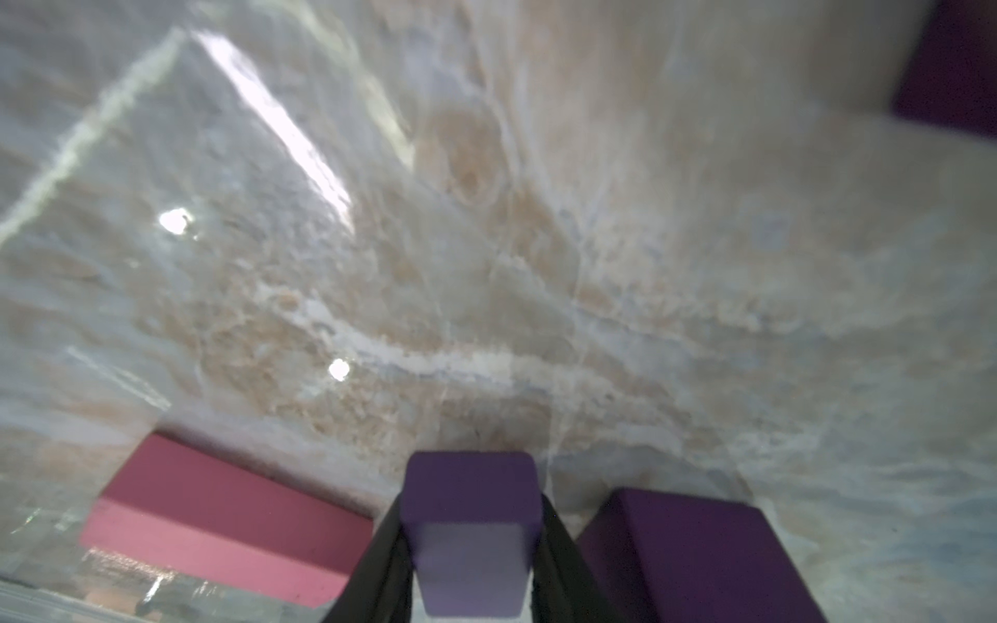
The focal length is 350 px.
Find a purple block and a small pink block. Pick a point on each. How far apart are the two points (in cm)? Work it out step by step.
Purple block: at (472, 509), depth ≈ 7.2 cm
Small pink block: at (192, 515), depth ≈ 7.6 cm
Difference across the image ≈ 6.1 cm
Depth difference = 7.6 - 7.2 = 0.4 cm
Distance = sqrt(difference across the image^2 + depth difference^2) = sqrt(6.1^2 + 0.4^2) = 6.1 cm
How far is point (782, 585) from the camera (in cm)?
7.9
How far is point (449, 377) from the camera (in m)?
0.071
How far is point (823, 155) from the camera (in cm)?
4.7
